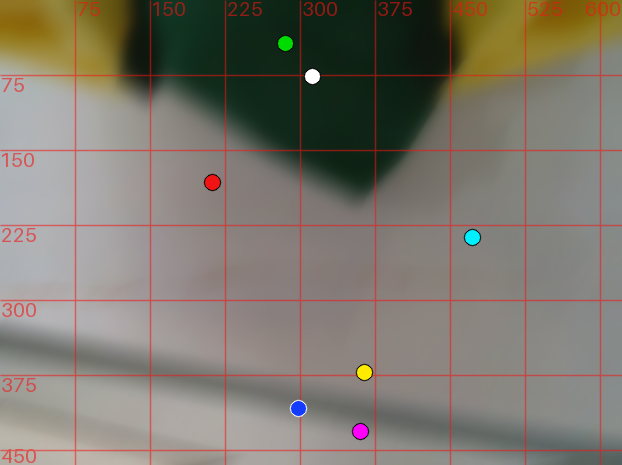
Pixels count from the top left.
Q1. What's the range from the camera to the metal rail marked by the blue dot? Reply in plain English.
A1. The metal rail marked by the blue dot lies at roughly 0.115 metres from the camera.

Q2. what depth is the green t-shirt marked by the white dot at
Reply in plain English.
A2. The estimated depth of the green t-shirt marked by the white dot from the camera is 0.099 metres.

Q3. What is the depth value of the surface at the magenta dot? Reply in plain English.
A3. By my estimate, the surface at the magenta dot is 0.112 metres from the camera.

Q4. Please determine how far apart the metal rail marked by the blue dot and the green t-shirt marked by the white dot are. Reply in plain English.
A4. Measured in 3D, the distance from the metal rail marked by the blue dot to the green t-shirt marked by the white dot is 0.077 metres.

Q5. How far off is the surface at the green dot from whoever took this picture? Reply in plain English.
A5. The photo places the surface at the green dot at a depth of 0.099 metres.

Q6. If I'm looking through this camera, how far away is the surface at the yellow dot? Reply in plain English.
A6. The surface at the yellow dot sits 0.110 metres from the camera.

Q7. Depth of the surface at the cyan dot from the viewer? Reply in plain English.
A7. The photo places the surface at the cyan dot at a depth of 0.100 metres.

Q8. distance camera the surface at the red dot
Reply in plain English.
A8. The photo places the surface at the red dot at a depth of 0.112 metres.

